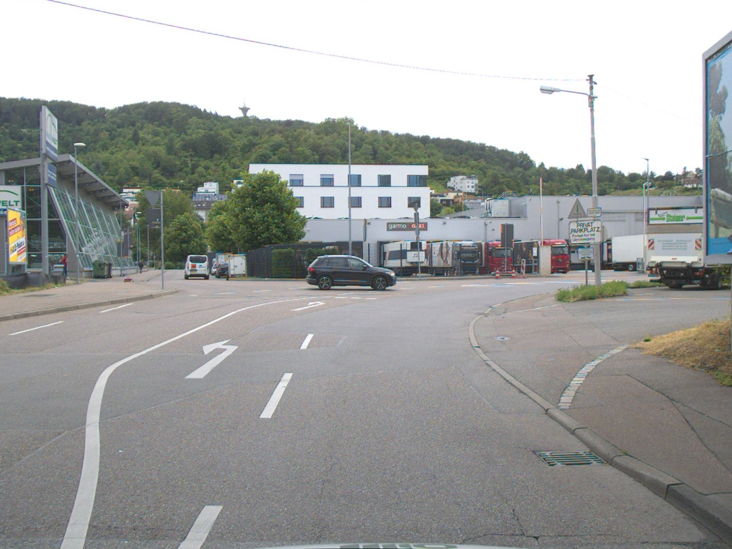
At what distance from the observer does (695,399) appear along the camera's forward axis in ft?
25.9

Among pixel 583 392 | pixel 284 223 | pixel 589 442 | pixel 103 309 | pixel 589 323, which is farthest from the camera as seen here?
pixel 284 223

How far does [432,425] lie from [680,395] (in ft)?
9.77

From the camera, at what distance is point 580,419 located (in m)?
7.35

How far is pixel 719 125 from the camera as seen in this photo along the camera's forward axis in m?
9.98

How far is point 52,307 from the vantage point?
21.6 m

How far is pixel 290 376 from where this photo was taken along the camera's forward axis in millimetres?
10129

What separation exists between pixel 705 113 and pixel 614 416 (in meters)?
5.15

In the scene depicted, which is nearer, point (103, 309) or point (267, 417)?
point (267, 417)

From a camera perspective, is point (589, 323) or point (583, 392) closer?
point (583, 392)

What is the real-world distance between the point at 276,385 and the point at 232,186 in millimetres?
55257

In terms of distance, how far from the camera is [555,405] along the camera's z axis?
8120 mm

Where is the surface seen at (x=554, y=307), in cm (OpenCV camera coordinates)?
(623, 104, 2454)

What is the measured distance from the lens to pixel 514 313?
22936 millimetres

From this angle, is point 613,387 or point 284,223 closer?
point 613,387

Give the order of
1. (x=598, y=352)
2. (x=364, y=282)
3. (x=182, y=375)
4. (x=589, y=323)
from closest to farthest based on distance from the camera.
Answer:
(x=182, y=375), (x=598, y=352), (x=589, y=323), (x=364, y=282)

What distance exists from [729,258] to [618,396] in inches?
106

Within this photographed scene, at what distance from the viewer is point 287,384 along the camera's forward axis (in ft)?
30.8

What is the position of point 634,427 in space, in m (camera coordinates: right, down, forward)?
(2.47, 1.35, 6.84)

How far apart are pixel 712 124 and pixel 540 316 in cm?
1159

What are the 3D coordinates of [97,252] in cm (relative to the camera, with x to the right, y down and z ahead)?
(-2631, -201, 7202)

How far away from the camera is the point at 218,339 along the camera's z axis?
1473 centimetres

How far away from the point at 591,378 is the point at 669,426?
2.80 meters
